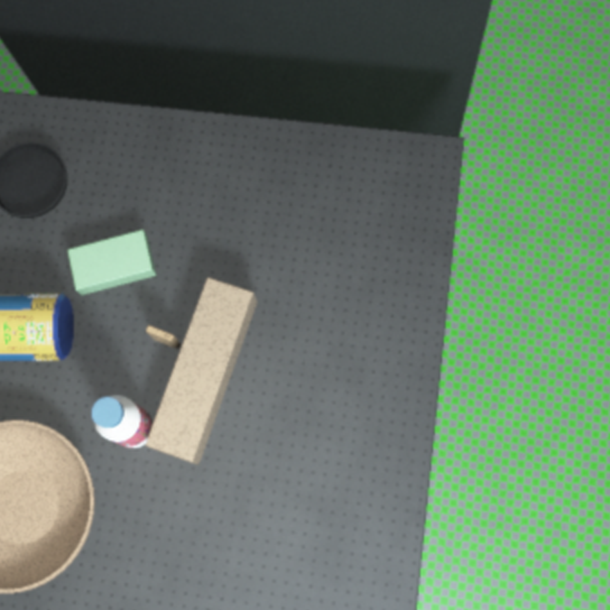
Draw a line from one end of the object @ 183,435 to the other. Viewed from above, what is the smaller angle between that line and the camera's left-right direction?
71 deg
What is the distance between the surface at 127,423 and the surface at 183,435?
7.3 centimetres
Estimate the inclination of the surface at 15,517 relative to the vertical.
90 deg
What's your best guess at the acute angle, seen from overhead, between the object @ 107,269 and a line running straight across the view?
15 deg
